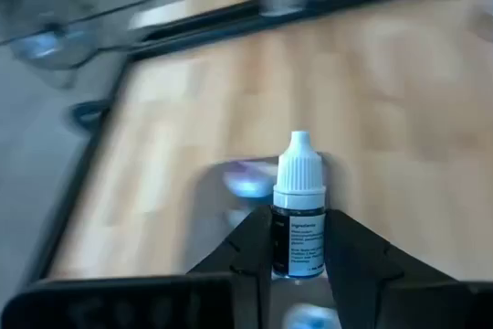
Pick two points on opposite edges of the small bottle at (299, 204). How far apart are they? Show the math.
True size ≈ 1.7 cm
Opposite edges: (273, 204), (324, 205)
Size in the image = √((324 − 273)² + (205 − 204)²) = 51 px
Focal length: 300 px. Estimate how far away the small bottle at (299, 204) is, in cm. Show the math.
Depth = focal length × true size ÷ size in the image = 300 × 1.7 ÷ 51 = 10.0 cm
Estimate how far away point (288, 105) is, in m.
0.423
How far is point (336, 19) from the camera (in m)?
0.493
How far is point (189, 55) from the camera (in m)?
0.558
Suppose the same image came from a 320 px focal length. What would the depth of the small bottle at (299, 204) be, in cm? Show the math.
Depth = focal length × true size ÷ size in the image = 320 × 1.7 ÷ 51 = 10.7 cm
